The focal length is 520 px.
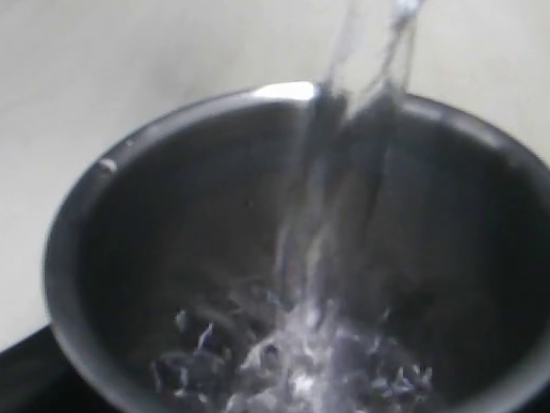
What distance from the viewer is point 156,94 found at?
0.871 ft

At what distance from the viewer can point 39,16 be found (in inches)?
13.72

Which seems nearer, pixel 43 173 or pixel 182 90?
pixel 43 173

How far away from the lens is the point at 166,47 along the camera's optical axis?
0.306m

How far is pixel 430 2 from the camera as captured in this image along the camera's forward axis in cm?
34.7

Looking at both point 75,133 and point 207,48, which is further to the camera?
point 207,48

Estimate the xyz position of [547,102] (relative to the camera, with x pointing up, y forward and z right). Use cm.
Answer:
(5.0, 24.7, 13.1)

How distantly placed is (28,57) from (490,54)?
26.3 centimetres

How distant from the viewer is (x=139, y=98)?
26.4 cm

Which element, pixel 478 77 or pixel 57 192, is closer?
pixel 57 192

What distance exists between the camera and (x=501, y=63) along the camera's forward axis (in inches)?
10.99

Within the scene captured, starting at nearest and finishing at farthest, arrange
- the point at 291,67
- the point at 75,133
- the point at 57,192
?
the point at 57,192 → the point at 75,133 → the point at 291,67

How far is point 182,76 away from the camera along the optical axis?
0.279 meters

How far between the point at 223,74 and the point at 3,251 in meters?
0.141

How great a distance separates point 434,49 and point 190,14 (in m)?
0.160

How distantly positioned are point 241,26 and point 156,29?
0.175 feet

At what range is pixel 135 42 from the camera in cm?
31.3

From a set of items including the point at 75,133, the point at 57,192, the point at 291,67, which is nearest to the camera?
the point at 57,192

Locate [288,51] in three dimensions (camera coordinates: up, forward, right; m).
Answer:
(0.089, 0.298, 0.008)

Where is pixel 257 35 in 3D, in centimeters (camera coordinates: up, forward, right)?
(10.4, 31.5, -1.1)

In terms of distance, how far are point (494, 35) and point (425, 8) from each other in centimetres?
5.5

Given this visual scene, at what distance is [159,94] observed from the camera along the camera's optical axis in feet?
0.871

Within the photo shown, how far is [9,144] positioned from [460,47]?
24.0 cm
